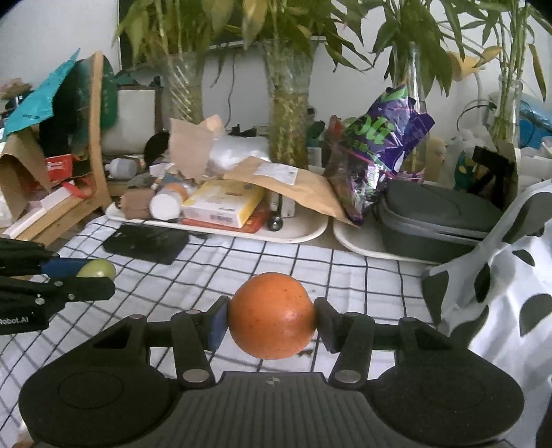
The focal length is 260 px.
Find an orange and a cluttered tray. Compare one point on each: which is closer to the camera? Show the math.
Orange: at (271, 313), depth ≈ 11.5 cm
Cluttered tray: at (309, 224), depth ≈ 39.2 cm
Depths: 11.5 < 39.2
Closer: orange
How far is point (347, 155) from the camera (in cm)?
35.9
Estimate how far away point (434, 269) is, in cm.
27.3
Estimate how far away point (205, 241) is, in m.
0.376
